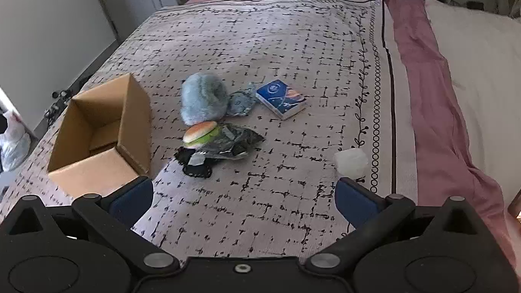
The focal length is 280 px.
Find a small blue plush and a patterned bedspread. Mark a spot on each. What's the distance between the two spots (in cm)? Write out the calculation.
Small blue plush: pixel (204, 91), depth ≈ 44.3 cm
Patterned bedspread: pixel (269, 203), depth ≈ 35.8 cm
Difference in the image plane ≈ 17.9 cm
Depth difference = 44.3 - 35.8 = 8.5 cm
Straight-line distance = √(difference in the image plane² + depth difference²) = √(17.9² + 8.5²) = 19.8 cm
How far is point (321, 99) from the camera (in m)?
0.48
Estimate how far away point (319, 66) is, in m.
0.53
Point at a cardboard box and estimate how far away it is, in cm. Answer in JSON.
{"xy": [89, 134], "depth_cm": 54.0}
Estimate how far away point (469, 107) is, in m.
0.39
